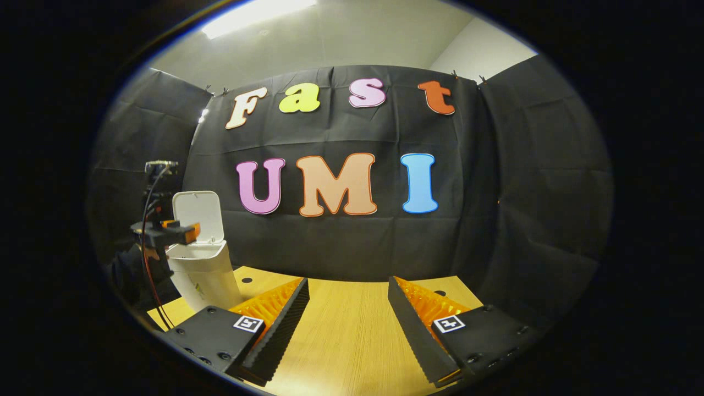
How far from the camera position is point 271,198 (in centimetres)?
84.6

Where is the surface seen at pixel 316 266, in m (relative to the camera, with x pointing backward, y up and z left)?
(-0.857, -0.288, 0.158)

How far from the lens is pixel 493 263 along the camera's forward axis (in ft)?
2.497

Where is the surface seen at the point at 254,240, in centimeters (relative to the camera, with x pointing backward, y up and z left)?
(-87.8, -15.2, 50.8)

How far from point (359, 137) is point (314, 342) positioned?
93.1cm

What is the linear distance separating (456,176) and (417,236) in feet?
1.240

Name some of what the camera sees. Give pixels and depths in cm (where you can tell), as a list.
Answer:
- bin [204, 272]
- counter [346, 335]: 43.6 cm

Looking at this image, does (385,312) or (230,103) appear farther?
(230,103)

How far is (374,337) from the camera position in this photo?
42.4cm

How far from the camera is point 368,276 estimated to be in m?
0.838

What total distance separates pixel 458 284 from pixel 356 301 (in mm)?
500

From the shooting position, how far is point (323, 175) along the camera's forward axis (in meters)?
0.810

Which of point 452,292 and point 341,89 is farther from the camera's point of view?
point 341,89

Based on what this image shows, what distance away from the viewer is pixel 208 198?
47.4 cm

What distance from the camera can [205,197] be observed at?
1.537ft

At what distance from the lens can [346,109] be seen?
30.69 inches

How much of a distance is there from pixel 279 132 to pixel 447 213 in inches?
38.00

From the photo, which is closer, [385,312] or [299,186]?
[385,312]
